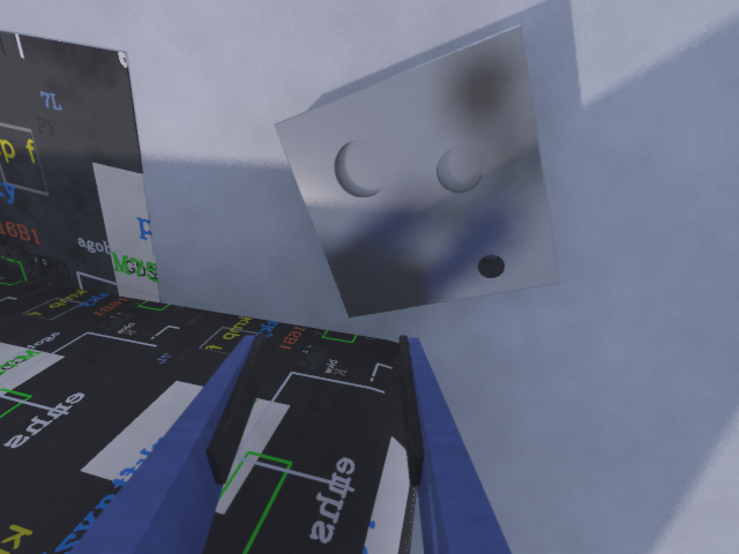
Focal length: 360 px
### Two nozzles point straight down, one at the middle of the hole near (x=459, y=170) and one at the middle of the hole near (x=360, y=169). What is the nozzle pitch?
0.03m

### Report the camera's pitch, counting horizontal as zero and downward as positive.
61°

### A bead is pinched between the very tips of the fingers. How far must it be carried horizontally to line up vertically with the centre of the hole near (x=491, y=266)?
0.05m

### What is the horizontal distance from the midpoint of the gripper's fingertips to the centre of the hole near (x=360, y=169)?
0.05m

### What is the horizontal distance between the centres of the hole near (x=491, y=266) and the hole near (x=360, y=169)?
0.05m

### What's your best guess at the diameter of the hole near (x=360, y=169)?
0.02m

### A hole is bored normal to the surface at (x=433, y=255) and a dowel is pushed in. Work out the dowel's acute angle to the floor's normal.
0°

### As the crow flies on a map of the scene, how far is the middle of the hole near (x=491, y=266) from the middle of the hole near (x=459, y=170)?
0.03m

